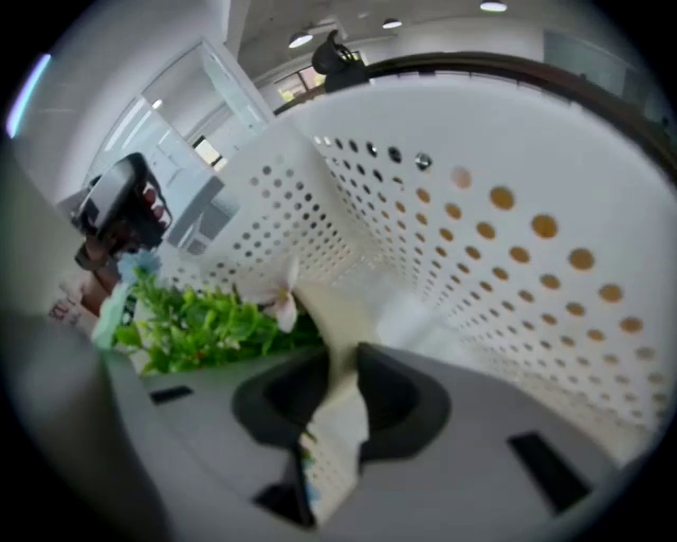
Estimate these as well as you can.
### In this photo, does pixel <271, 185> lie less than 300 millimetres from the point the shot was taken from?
yes

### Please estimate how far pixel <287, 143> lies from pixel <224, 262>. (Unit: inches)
That's roughly 4.9 inches.

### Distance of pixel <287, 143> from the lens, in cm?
That's 10.7 centimetres.

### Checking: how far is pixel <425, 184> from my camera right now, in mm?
65 millimetres, roughly.

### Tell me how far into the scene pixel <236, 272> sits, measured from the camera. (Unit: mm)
It's about 148 millimetres away.

